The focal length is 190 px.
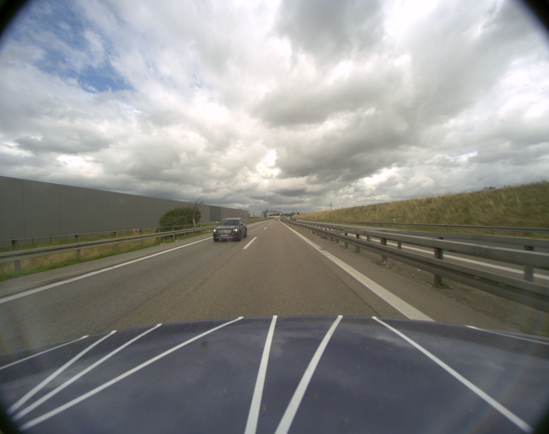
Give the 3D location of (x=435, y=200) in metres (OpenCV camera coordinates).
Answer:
(29.76, -3.41, 35.88)

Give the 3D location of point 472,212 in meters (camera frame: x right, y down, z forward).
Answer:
(26.38, -0.96, 25.90)

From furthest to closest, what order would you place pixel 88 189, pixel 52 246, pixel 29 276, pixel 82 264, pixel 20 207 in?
pixel 88 189, pixel 20 207, pixel 52 246, pixel 82 264, pixel 29 276

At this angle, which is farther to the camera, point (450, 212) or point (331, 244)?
point (450, 212)

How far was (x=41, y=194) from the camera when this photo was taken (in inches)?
1931

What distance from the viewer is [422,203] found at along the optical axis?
125ft

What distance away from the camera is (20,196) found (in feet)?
148

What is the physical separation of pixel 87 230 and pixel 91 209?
22.7 ft

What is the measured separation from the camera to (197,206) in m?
28.1

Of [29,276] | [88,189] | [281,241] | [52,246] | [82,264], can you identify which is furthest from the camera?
[88,189]

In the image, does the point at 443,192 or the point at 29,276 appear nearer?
the point at 29,276

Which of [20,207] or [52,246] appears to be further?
[20,207]

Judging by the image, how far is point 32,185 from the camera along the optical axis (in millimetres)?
47160

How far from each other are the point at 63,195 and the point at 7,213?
41.4ft

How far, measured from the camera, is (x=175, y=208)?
87.7 ft

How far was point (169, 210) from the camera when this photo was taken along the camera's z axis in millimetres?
26216

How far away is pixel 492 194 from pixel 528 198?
5094mm

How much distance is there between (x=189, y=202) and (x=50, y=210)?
52663 millimetres

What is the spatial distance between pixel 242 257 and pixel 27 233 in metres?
69.3

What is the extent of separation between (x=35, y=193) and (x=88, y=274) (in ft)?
224

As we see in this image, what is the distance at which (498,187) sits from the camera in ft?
88.2

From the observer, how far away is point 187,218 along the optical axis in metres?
26.9

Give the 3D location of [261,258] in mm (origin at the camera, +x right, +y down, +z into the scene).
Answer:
(-575, 1639, 8014)
